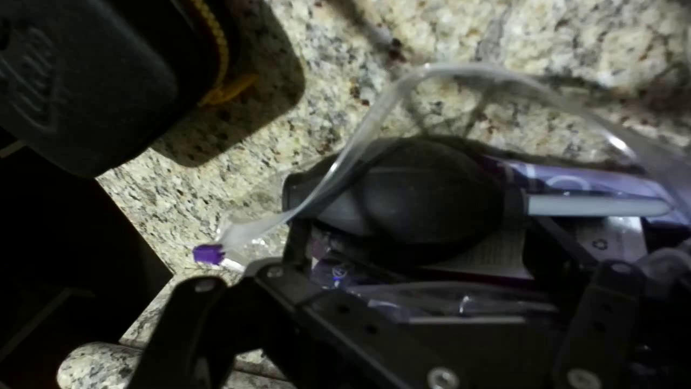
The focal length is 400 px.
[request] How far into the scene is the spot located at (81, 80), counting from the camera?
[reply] roughly 0.161 m
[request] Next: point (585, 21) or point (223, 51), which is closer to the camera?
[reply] point (585, 21)
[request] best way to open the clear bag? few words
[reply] pull the purple slider along the seal
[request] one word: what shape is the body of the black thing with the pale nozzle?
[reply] oval
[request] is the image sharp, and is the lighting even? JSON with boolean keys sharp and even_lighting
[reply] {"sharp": false, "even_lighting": false}
